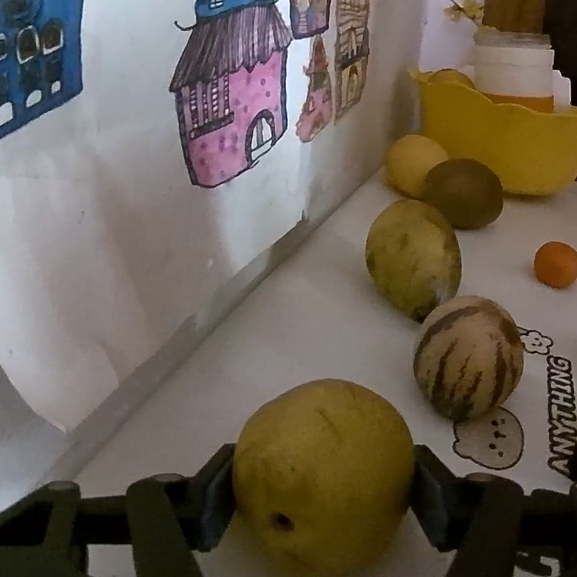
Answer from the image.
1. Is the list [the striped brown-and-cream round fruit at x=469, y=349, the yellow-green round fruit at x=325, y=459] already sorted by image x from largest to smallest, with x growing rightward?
Yes.
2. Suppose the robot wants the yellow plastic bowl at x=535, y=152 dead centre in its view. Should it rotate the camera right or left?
Right.
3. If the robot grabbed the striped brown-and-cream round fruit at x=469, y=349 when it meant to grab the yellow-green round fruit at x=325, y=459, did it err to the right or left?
Right.
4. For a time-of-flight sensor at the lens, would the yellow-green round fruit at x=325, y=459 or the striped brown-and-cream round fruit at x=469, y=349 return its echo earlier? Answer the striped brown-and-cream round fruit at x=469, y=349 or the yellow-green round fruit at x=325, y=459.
The yellow-green round fruit.
